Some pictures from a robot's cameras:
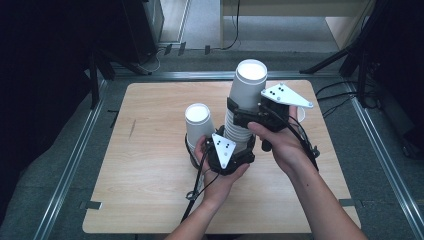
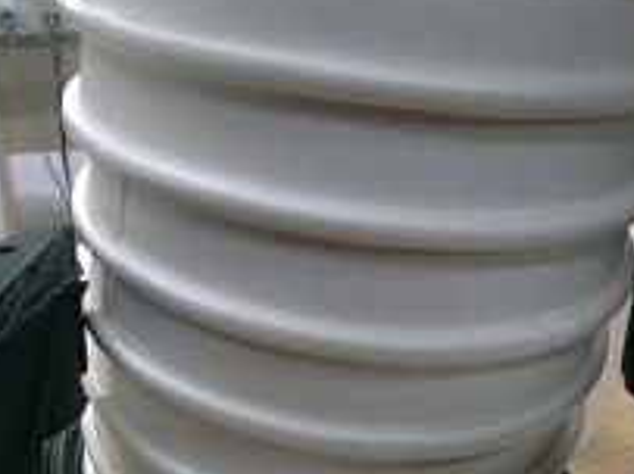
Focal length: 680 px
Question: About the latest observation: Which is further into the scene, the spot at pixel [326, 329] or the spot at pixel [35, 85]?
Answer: The spot at pixel [35, 85]

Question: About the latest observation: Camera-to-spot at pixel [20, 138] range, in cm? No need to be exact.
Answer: 150 cm

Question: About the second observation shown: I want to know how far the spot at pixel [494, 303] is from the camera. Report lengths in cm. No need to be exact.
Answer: 7 cm

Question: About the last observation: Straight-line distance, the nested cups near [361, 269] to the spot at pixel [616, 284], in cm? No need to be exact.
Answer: 3 cm

